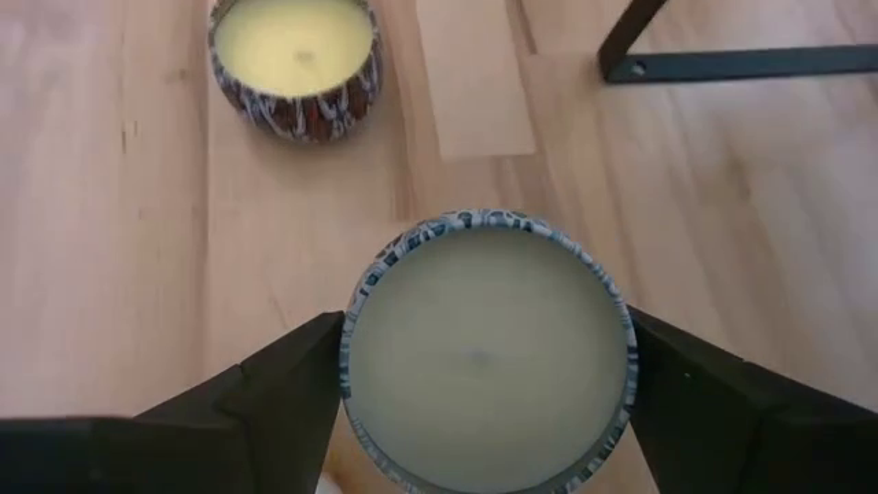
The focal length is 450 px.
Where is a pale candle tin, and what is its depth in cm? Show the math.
Location: (489, 349)
Edges: (339, 351), (637, 351)
Apparent size = 637 − 339 = 298 px
Actual size ≈ 5.9 cm
Distance from the camera = focal length × actual size / apparent size = 450 × 5.9 / 298 = 8.9 cm
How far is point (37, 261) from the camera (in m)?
0.157
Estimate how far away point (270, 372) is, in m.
0.070
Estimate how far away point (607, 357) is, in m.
0.090
